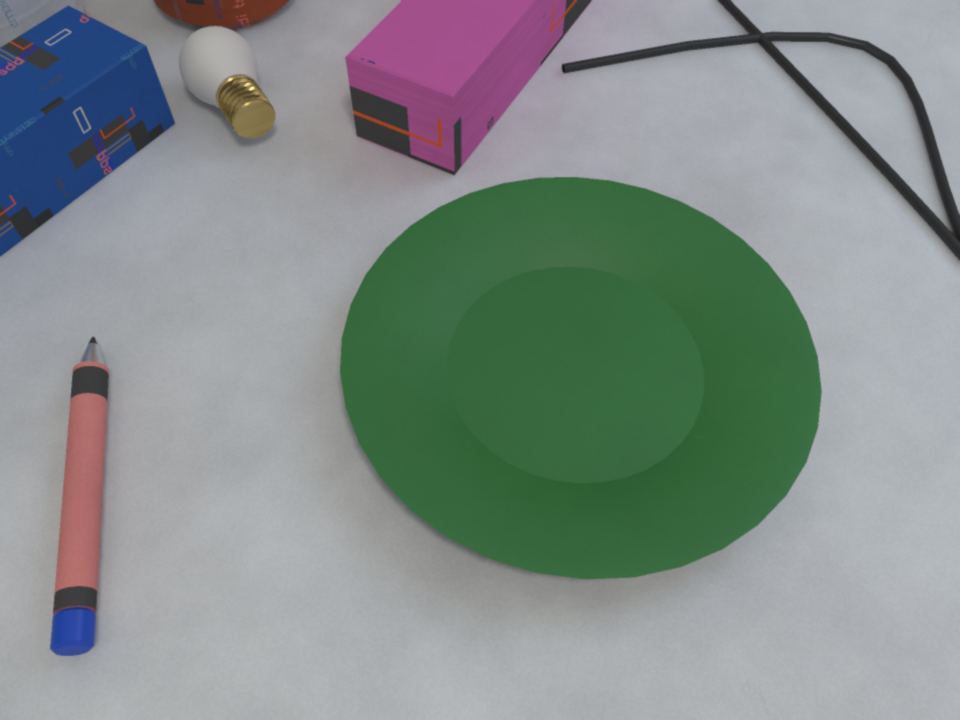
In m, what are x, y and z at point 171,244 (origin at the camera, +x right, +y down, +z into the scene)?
(-0.108, -0.040, 0.292)

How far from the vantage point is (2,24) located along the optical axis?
294mm

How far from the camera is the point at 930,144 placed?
1.046 feet

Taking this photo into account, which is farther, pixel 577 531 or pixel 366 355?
pixel 366 355

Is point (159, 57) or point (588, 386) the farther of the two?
point (159, 57)

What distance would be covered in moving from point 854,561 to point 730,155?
0.526ft

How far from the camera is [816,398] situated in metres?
0.243

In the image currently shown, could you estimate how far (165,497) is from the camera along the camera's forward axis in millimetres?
239

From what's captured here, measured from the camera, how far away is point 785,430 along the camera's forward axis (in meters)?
0.239

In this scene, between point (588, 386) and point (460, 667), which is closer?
point (460, 667)

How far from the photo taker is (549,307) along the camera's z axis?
27.3 cm

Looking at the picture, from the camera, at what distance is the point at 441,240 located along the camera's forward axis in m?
0.277

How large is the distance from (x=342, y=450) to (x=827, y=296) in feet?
0.554

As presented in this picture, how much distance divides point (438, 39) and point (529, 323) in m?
0.109

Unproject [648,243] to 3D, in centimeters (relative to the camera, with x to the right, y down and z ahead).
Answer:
(5.7, -3.9, 28.1)

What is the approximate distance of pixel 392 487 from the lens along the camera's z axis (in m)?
0.226

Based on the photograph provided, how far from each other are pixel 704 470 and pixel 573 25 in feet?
0.717

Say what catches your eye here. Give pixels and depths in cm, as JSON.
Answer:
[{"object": "pen", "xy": [81, 508], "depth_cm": 22.7}, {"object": "bulb", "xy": [227, 79], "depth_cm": 30.6}]
